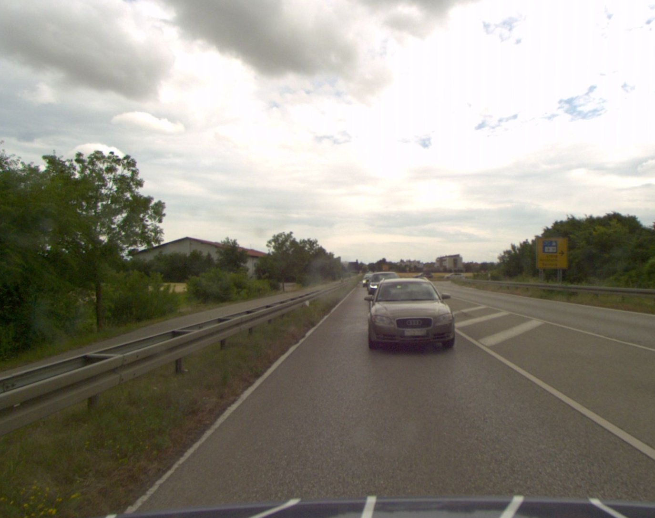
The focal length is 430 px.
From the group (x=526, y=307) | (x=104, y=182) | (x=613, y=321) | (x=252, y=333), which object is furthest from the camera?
(x=526, y=307)

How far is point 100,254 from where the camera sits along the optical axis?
13.5 meters

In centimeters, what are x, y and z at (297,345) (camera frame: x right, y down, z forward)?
(-65, 209, 1048)

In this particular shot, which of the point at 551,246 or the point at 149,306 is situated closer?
the point at 149,306

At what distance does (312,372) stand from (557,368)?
410 centimetres

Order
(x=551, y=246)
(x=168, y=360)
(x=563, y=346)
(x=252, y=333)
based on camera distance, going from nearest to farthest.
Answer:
(x=168, y=360)
(x=563, y=346)
(x=252, y=333)
(x=551, y=246)

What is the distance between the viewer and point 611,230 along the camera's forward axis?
34.3 metres

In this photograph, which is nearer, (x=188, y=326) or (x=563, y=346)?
(x=563, y=346)

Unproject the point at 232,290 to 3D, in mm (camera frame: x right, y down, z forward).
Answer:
(-5942, 2122, 29238)

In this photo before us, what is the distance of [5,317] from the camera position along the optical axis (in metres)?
11.3

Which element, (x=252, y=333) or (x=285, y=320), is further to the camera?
(x=285, y=320)

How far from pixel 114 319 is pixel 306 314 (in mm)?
7717

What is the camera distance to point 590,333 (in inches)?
403

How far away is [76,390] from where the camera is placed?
4.61 m

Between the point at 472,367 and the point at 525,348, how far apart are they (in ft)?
7.64

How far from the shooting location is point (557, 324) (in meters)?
12.3

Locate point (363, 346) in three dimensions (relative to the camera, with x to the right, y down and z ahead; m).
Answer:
(0.91, 2.02, 9.87)

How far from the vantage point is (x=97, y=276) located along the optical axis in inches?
522

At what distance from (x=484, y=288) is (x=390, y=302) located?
88.3 feet

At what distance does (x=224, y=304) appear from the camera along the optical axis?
83.9ft

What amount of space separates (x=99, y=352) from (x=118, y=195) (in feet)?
18.7

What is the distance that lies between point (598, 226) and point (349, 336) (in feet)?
102

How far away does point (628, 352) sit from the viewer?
7.70 metres
